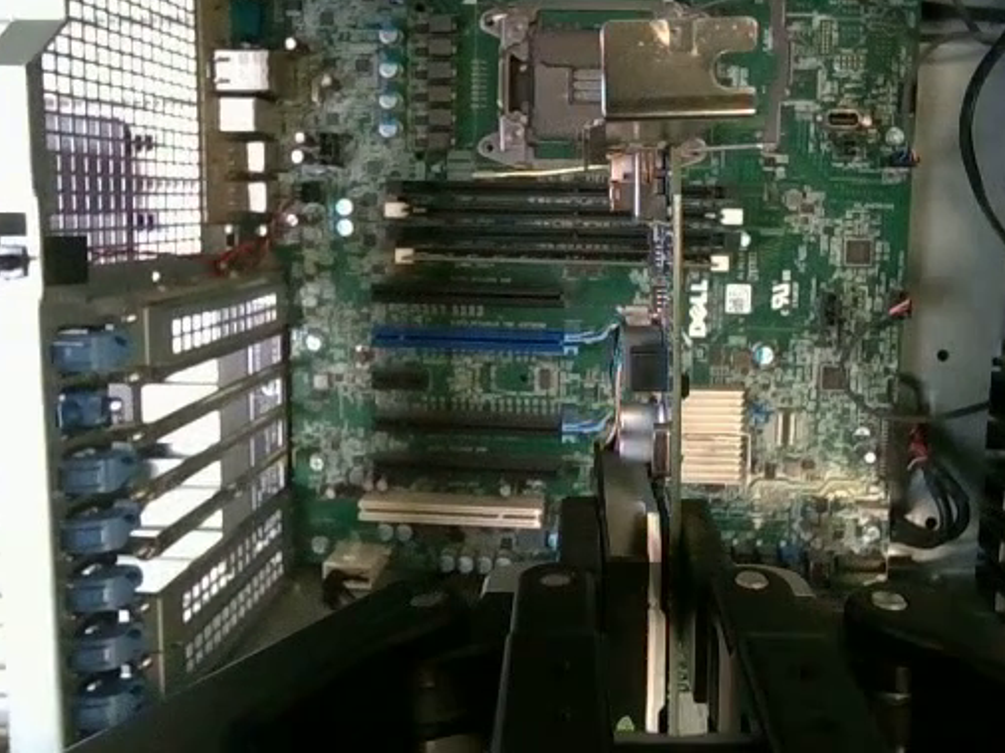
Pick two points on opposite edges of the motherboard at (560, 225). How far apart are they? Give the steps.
Physical size: about 28.6 cm
Endpoints: (274, 222), (906, 229)
Size in the image = sqrt((906 - 274)^2 + (229 - 222)^2) = 632 px
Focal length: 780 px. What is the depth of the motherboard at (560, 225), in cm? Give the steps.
Depth = focal length * physical size / size in the image = 780 * 28.6 / 632 = 35.3 cm
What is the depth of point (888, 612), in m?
0.10
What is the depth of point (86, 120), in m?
0.25
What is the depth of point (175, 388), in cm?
28.2
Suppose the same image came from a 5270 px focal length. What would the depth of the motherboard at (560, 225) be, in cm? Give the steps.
Depth = focal length * physical size / size in the image = 5270 * 28.6 / 632 = 238.5 cm
